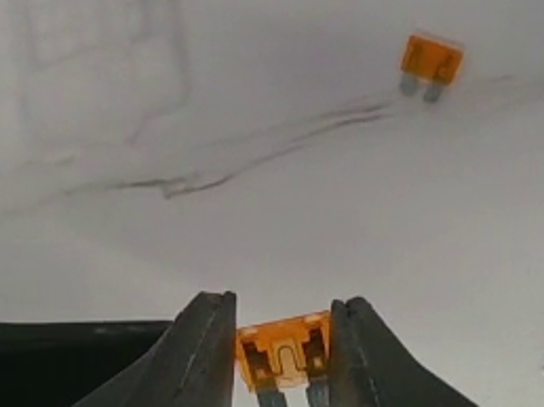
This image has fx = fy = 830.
Is the surface at 66,51 at a shallower depth than the surface at 378,184? Answer yes or no.

No.

How distant is the surface at 403,43 from the surface at 232,258?

Straight line: 10 centimetres.

Find the distance between the surface at 399,36 and the camera.

Roughly 28 centimetres from the viewpoint.

Camera-to-surface at 403,43 range?

About 28 centimetres from the camera.

If I drew a straight line from the surface at 119,239 to the surface at 378,184, how long would it be?

11 centimetres or so.

